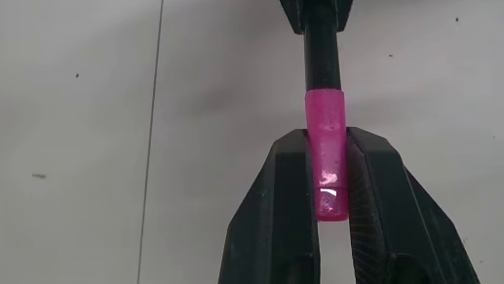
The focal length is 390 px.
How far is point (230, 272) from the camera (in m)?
0.060
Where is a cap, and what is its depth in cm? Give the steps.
Pixel: (328, 150)
Edges: (324, 88), (329, 220)
Size in the image = √((329 - 324)² + (220 - 88)²) = 132 px
True size ≈ 3.3 cm
Distance from the camera = focal length × true size / size in the image = 390 × 3.3 / 132 = 9.8 cm
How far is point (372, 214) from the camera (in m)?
0.067
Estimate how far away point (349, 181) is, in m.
0.088
